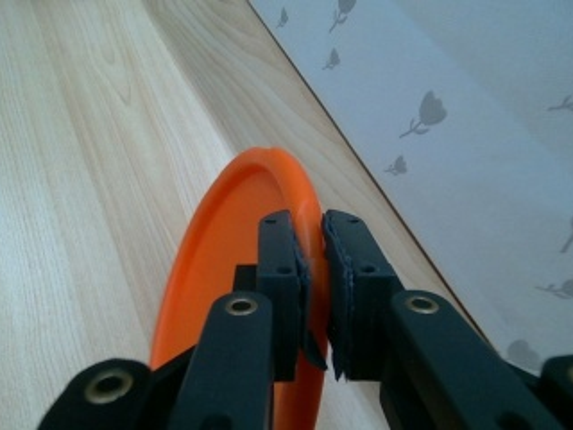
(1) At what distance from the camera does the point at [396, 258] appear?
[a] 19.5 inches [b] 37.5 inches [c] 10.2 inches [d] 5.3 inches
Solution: [c]
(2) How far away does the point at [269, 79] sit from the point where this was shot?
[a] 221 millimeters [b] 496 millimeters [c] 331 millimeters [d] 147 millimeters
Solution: [c]
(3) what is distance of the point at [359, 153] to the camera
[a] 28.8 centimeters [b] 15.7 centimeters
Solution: [a]
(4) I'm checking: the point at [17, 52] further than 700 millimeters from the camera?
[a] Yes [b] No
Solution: [b]
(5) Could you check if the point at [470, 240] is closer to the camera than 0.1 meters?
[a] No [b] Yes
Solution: [a]
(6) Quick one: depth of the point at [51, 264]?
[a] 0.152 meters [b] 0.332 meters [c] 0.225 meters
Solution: [c]
